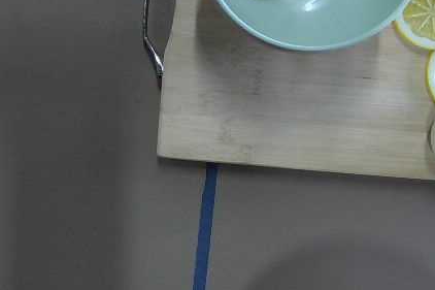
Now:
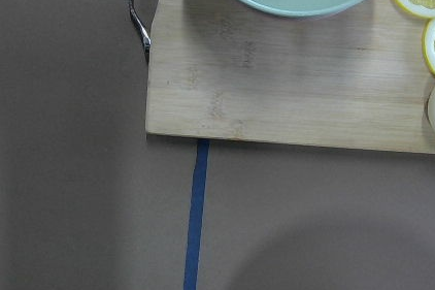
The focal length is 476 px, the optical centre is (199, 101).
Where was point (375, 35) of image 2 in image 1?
[380, 65]
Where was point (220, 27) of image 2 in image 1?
[230, 55]
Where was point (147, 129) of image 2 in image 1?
[159, 153]
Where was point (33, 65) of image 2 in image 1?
[49, 89]
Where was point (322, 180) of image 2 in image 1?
[327, 204]
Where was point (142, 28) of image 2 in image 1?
[155, 55]
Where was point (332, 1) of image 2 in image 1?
[340, 36]
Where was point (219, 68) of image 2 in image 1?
[229, 95]
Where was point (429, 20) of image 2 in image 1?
[432, 51]
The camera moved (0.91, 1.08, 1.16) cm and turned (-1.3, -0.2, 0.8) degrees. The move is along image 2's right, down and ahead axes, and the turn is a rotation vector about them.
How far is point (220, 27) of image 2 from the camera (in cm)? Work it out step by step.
Same point in image 1: (230, 55)
Lens distortion: small
Without the rotation = (230, 55) rotated by (1.3, 0.2, -0.8) degrees = (231, 44)
Disparity in y = 44 - 27 = 17 px
Pixels from centre = 44 - 101 = -57 px
Depth = (focal length * move down - pixels from centre * move ahead) / disparity = (476 * 1.08 - (-57) * 1.16) / 17 = (514.08 - (-66.12)) / 17 = 580.2 / 17 = 34.1 cm
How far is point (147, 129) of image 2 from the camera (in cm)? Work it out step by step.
Same point in image 1: (159, 153)
Lens distortion: small
Without the rotation = (159, 153) rotated by (1.3, 0.2, -0.8) degrees = (161, 143)
Disparity in x = 161 - 147 = 14 px
Pixels from centre = 161 - 199 = -38 px
Depth = (focal length * move right - pixels from centre * move ahead) / disparity = (476 * 0.91 - (-38) * 1.16) / 14 = (433.16 - (-44.08)) / 14 = 477.24 / 14 = 34.1 cm
